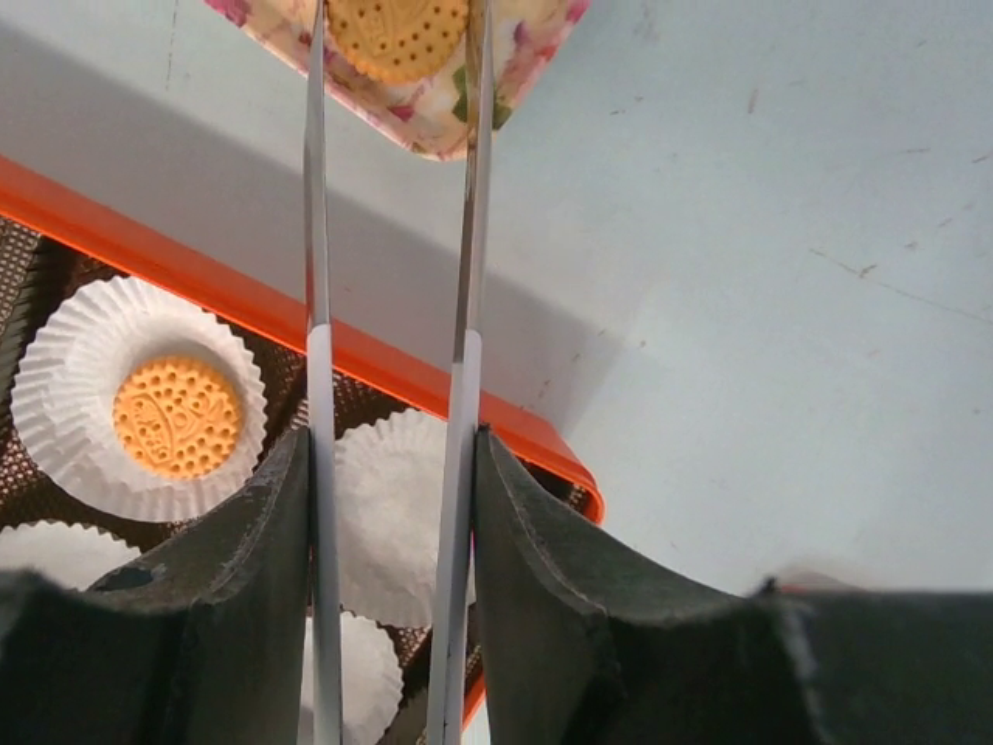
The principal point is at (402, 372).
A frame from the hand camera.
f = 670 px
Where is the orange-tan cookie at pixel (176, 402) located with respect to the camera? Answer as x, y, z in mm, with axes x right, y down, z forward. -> (-86, 11, 253)
